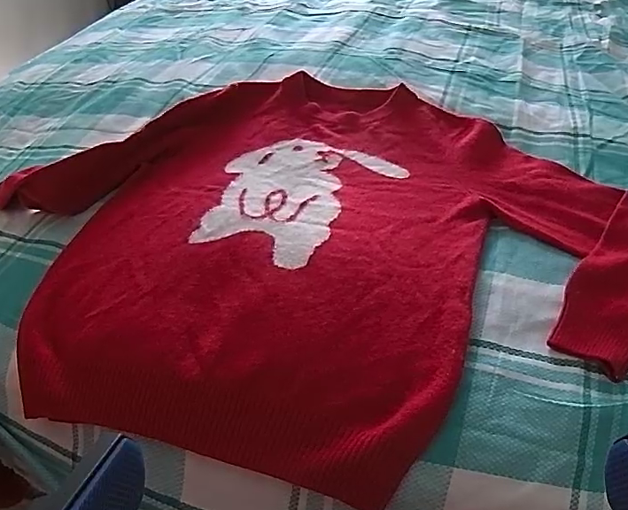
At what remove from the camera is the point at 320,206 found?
1.585 ft

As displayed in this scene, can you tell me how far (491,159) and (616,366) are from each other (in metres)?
0.281

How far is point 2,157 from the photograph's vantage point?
660 mm

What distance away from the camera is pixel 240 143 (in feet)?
1.904

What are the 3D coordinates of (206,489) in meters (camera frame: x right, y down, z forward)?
(-0.073, 0.152, 0.331)

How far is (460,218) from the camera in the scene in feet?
1.529

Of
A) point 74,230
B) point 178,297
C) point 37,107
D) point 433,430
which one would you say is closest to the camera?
point 433,430

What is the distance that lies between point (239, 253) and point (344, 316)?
10.7 cm

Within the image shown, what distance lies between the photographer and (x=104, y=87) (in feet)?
2.516

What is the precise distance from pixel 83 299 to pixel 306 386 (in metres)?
0.198

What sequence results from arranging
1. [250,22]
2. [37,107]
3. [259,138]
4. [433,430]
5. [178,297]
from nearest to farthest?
[433,430] < [178,297] < [259,138] < [37,107] < [250,22]

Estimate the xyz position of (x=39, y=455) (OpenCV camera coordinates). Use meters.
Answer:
(-0.223, 0.155, 0.376)

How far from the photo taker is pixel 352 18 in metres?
0.894

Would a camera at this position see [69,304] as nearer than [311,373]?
No

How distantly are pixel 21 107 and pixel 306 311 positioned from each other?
672 millimetres

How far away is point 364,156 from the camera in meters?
0.559

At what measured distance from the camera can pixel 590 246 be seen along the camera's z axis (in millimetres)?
427

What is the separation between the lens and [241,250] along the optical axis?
43.2cm

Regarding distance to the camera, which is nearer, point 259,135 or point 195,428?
point 195,428

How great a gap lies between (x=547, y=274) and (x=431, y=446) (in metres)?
0.187

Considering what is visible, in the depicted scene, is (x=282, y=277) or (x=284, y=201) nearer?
(x=282, y=277)

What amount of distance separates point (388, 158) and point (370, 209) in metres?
0.101

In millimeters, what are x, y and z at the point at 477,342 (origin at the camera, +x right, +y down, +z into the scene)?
(111, 59, 357)
